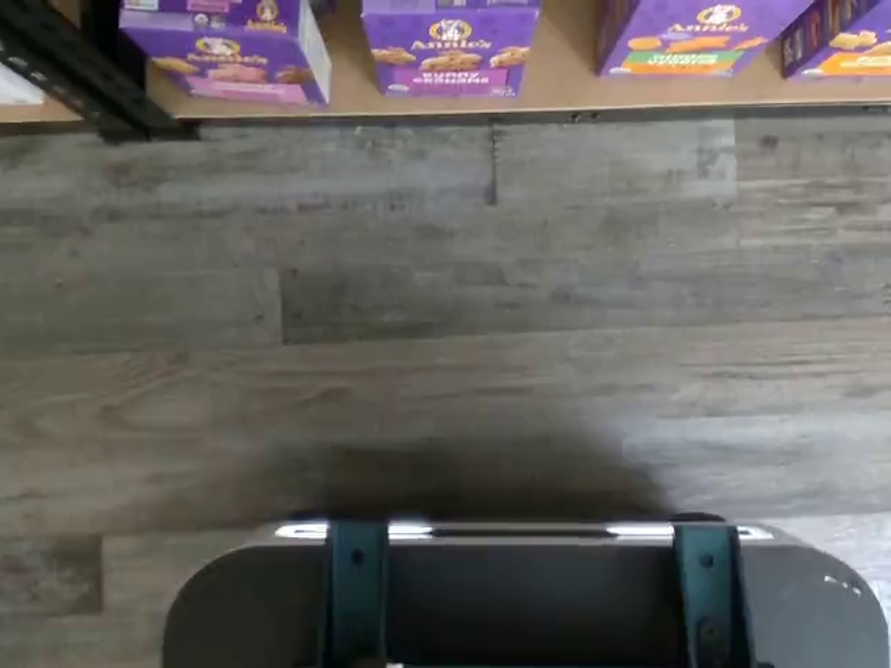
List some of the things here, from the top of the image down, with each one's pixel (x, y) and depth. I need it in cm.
1. purple snack box: [696, 38]; 74.0 cm
2. purple snack box: [833, 38]; 74.3 cm
3. purple snack box: [421, 48]; 71.8 cm
4. purple snack box: [252, 50]; 68.6 cm

